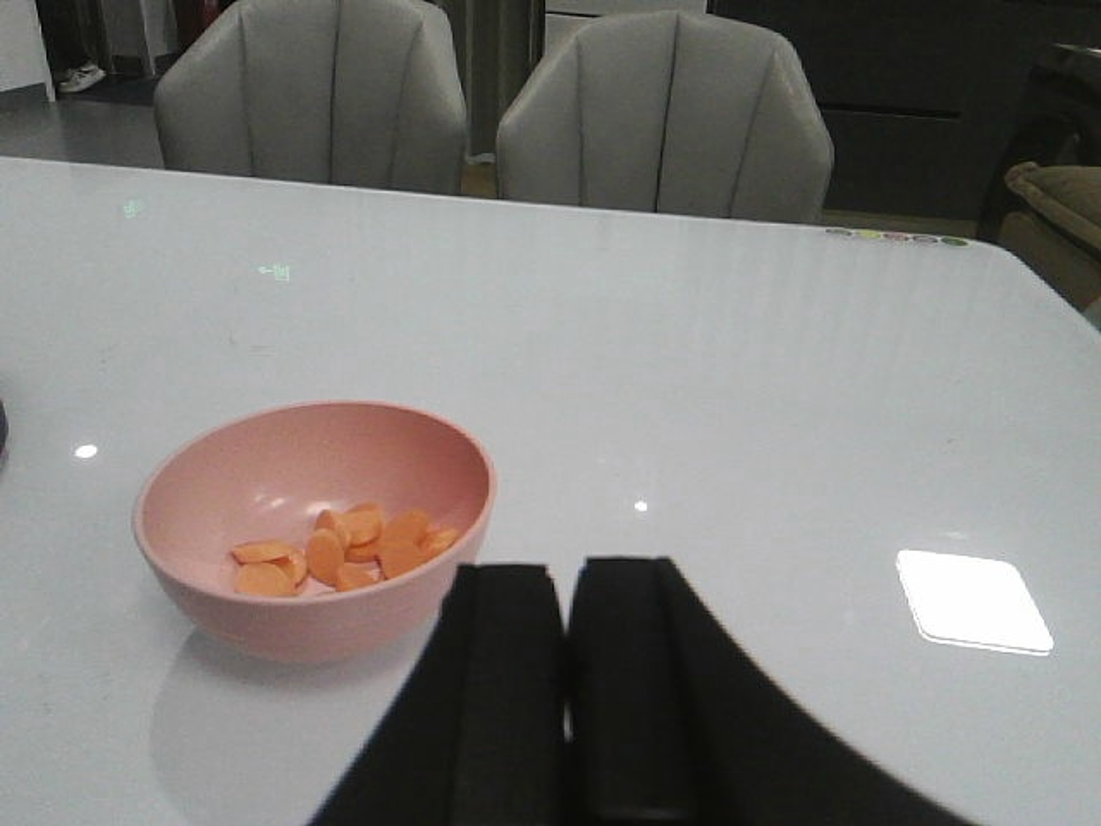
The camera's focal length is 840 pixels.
Test: the bowl at pixel (258,477) width greater than 20 centimetres? True or false? False
What's the camera's distance to the bowl at pixel (258,477)? 37.6 centimetres
